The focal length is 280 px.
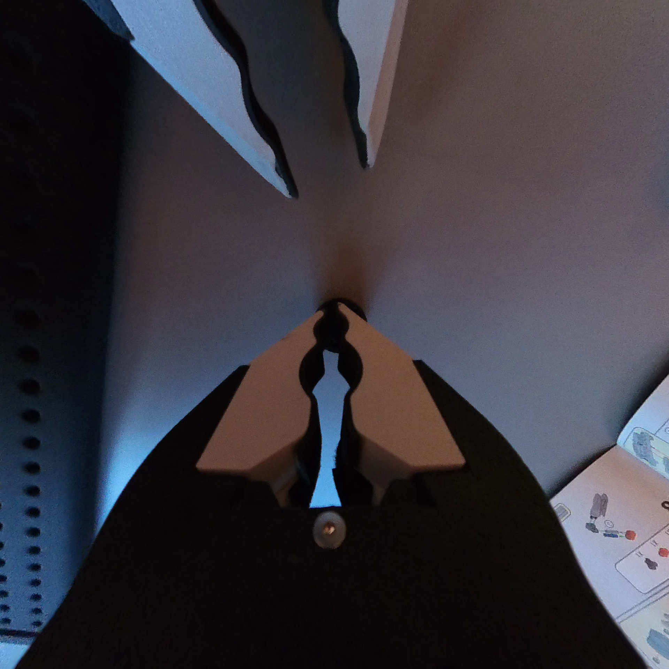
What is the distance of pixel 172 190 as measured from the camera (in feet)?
0.469

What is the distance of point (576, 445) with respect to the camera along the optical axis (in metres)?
0.230

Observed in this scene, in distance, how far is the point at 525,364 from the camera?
0.197 meters

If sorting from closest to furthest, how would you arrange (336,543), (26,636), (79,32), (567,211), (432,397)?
(336,543)
(432,397)
(79,32)
(567,211)
(26,636)

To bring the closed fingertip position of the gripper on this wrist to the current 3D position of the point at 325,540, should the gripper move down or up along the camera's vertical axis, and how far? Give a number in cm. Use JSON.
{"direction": "down", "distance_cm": 5.2}

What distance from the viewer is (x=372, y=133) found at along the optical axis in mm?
104

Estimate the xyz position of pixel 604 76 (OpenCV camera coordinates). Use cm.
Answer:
(13.0, -12.4, 13.5)

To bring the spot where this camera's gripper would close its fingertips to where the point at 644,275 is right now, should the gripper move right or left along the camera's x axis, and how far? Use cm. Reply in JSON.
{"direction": "right", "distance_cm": 19.6}

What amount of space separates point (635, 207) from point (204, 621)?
25.2cm

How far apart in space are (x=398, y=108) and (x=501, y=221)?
0.267 ft

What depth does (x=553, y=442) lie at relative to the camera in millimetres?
227

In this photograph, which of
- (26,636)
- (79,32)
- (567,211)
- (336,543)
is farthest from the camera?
(26,636)

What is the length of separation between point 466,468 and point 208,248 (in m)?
0.156

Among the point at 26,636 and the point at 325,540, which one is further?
the point at 26,636

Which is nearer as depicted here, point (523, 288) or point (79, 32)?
point (79, 32)

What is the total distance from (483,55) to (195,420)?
19.4cm

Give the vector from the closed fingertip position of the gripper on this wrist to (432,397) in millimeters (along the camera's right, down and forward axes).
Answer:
(30, 32, -71)

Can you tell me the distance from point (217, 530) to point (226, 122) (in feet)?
0.361

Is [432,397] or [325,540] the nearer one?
[325,540]

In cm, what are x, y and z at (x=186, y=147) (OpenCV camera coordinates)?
(-7.2, -9.1, 13.7)

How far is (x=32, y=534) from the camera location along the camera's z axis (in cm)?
20.1

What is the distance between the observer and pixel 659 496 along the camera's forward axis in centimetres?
20.3

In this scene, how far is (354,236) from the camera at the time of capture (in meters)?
0.158

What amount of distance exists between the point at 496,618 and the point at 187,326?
0.179 metres

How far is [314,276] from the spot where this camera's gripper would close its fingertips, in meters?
0.026

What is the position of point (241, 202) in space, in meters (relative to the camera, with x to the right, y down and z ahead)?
(-0.049, -0.069, 0.147)

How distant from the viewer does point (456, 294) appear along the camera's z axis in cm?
17.4
